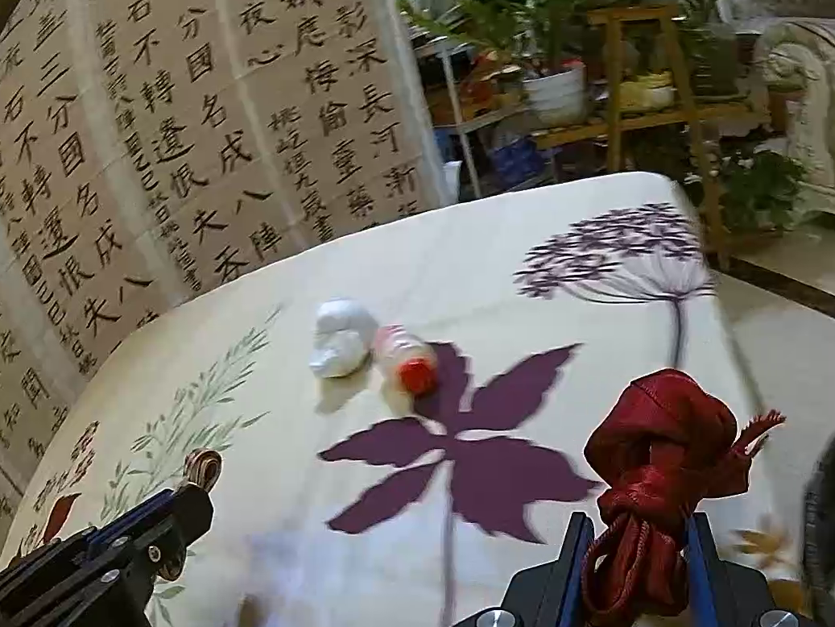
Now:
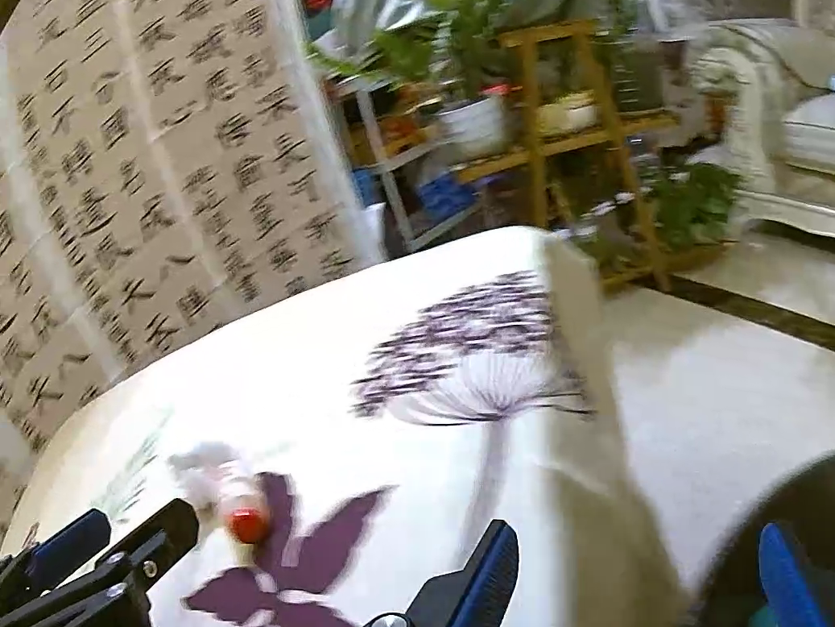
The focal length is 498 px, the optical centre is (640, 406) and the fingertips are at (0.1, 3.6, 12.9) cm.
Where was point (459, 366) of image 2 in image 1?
[624, 263]
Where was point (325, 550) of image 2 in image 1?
[509, 395]
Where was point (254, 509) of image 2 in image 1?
[426, 362]
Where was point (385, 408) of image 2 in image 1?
[555, 291]
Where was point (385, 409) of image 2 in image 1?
[555, 292]
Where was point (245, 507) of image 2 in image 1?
[417, 358]
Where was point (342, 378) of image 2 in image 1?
[501, 272]
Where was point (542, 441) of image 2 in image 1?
[717, 317]
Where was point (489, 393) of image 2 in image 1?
[661, 282]
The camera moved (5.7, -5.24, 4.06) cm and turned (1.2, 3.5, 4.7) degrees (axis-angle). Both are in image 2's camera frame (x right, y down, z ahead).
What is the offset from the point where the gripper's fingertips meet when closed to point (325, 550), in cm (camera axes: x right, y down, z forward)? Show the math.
Same point in image 1: (509, 395)
Lens distortion: too large to triangulate
Estimated depth: about 16.3 cm
Right of the camera: about -12.5 cm
Down from the camera: about 5.7 cm
Offset = (right, down, depth) - fingertips = (-12.5, 5.7, 16.3) - (0.1, 3.6, 12.9) = (-12.6, 2.1, 3.4) cm
If I closed now, would that point be between the fingertips? no
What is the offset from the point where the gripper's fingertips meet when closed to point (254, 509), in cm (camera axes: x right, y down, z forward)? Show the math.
Same point in image 1: (426, 362)
Lens distortion: too large to triangulate
Estimated depth: about 16.4 cm
Right of the camera: about -16.7 cm
Down from the camera: about 4.4 cm
Offset = (right, down, depth) - fingertips = (-16.7, 4.4, 16.4) - (0.1, 3.6, 12.9) = (-16.8, 0.8, 3.5) cm
If I closed now, would that point be between the fingertips? no
